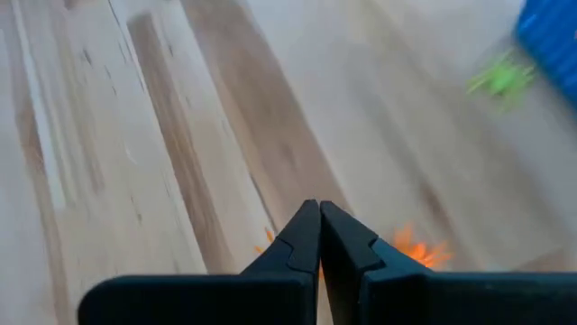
how far the small orange spider trinket near (419, 250) from pixel (346, 153)
Use centimeters.
Answer:
6.4
how far pixel (355, 285) from pixel (47, 307)
Use centimeters.
Answer:
21.2
how far pixel (341, 100) from pixel (36, 265)
Use centimeters.
Answer:
22.1
how far pixel (288, 217) from pixel (131, 161)
Use centimeters.
Answer:
11.2
Tell me which of pixel (36, 265) and the small orange spider trinket near (419, 250) sits nearer to the lens.
Answer:
small orange spider trinket near (419, 250)
